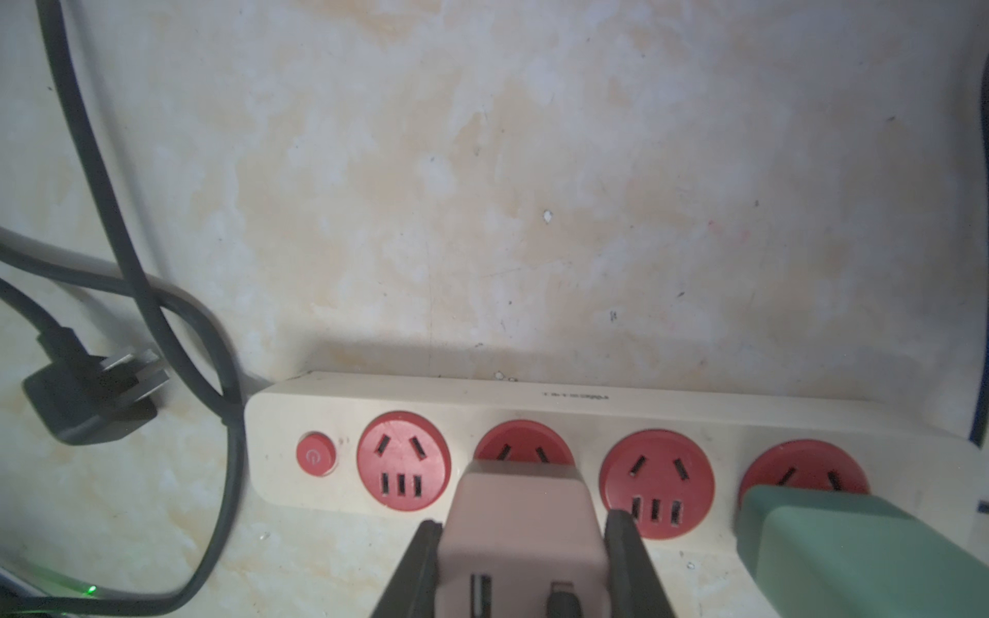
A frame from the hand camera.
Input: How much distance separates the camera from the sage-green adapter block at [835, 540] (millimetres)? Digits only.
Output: 88
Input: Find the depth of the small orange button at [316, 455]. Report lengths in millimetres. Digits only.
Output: 129
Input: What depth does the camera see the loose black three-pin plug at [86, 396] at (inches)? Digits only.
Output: 5.8
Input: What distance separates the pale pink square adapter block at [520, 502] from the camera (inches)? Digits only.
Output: 3.6
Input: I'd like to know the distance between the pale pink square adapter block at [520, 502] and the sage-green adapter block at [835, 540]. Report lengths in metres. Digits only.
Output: 0.081
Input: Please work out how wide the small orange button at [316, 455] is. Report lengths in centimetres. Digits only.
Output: 1.5
